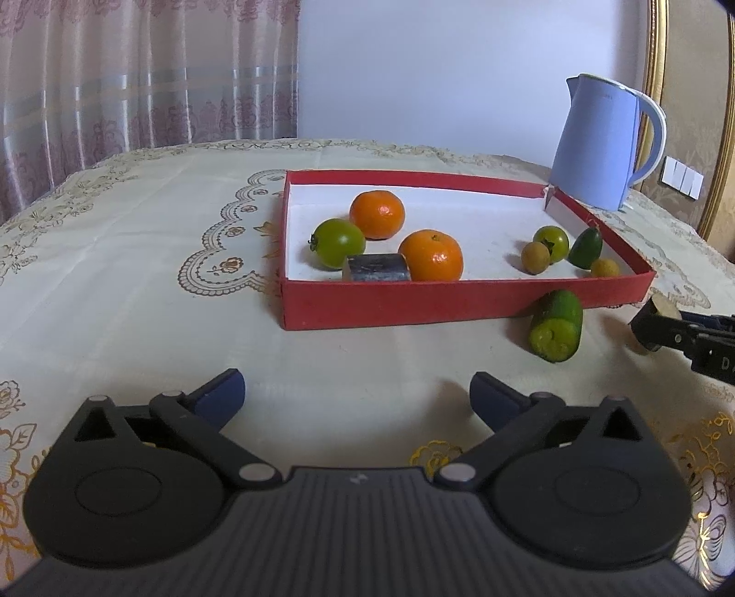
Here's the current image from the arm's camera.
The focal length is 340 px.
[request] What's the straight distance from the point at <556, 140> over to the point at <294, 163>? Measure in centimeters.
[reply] 95.8 cm
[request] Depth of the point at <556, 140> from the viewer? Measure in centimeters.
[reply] 93.8 cm
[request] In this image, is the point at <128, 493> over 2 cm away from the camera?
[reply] yep
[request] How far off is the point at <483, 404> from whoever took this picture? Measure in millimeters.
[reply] 122 mm
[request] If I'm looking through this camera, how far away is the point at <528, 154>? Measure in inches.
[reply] 39.6 in
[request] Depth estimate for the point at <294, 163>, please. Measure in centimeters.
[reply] 45.7 cm
